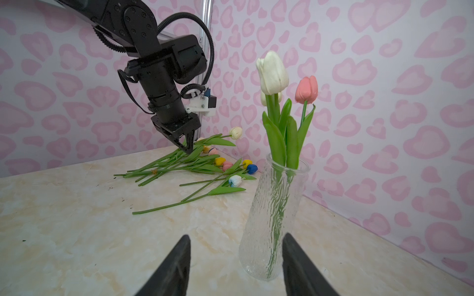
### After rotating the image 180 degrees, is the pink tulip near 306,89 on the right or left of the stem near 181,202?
Left

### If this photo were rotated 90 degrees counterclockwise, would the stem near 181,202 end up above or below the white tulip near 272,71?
Below

